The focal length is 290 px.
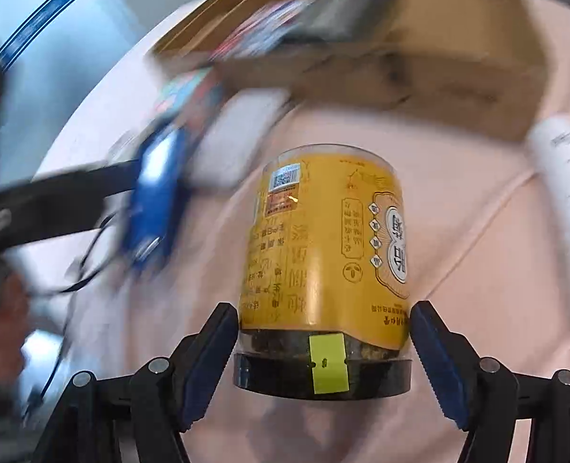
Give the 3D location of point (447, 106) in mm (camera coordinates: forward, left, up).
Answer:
(208, -137, 108)

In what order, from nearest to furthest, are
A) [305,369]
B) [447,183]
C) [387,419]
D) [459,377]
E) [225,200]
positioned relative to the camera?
[459,377], [305,369], [387,419], [447,183], [225,200]

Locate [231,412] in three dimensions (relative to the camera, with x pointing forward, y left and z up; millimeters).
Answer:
(193, 45, -138)

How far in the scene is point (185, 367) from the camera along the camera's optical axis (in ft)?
0.26

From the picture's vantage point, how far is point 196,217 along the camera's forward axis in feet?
0.91

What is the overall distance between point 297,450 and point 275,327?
0.447ft

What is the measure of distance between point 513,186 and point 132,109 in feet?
1.85

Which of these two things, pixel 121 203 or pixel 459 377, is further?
pixel 121 203

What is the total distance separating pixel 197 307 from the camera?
9.39 inches

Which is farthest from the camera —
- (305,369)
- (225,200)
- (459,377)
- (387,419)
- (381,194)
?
(225,200)

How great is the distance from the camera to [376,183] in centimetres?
11.9

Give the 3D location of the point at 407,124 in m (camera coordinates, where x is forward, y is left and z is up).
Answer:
(0.241, -0.111, 0.099)

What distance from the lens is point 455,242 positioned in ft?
0.61

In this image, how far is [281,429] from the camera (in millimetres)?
176

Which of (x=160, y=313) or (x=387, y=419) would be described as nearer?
(x=387, y=419)

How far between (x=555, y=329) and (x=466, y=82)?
0.20 metres

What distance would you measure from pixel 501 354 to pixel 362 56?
253mm

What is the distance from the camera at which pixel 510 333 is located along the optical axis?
0.479 feet

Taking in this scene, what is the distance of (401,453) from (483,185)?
21.0 cm

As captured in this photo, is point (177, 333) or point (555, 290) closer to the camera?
point (555, 290)

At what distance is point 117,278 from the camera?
0.29m

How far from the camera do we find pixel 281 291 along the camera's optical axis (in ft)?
0.35

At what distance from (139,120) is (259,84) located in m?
0.24
